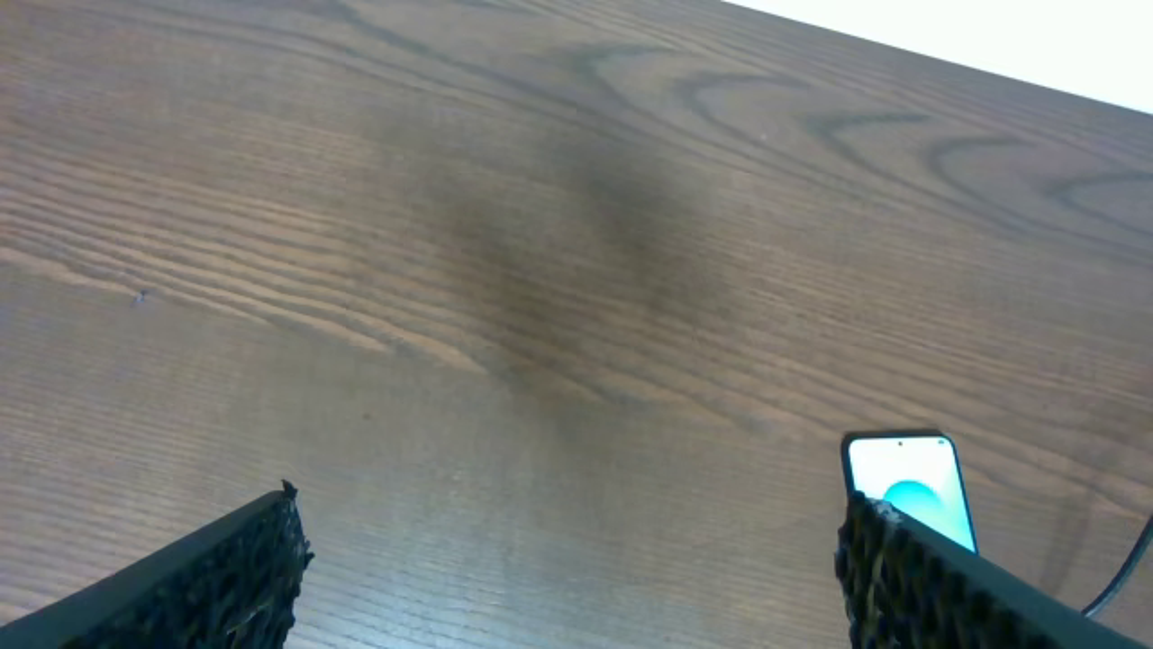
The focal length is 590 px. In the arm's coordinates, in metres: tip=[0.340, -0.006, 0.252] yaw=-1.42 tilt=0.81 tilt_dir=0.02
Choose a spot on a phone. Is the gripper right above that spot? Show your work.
Phone: at (903, 462)
Where the gripper would land: (517, 532)
Error right in the image ≈ 0.242 m
Error up in the image ≈ 0.043 m
Image right, in the arm's axes = (cos(yaw), sin(yaw)) = (cos(-1.42), sin(-1.42)) = (0.150, -0.989)
Image up, in the arm's axes = (-sin(yaw), cos(yaw)) = (0.989, 0.150)
Move = error right * image right + error up * image up = 0.242 * (0.150, -0.989) + 0.043 * (0.989, 0.150) = (0.079, -0.233) m
Target = tip + move = (0.340, -0.006) + (0.079, -0.233) = (0.419, -0.239) m
Distance to move = sqrt(0.079^2 + (-0.233)^2) = 0.246 m
Lined up (within 0.02 m)? 0.246 >= 0.02, so no
